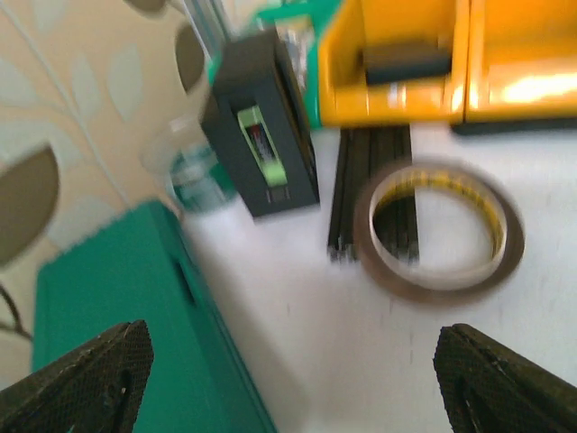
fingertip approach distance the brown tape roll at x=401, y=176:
153 millimeters
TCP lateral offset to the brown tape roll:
69 millimeters right
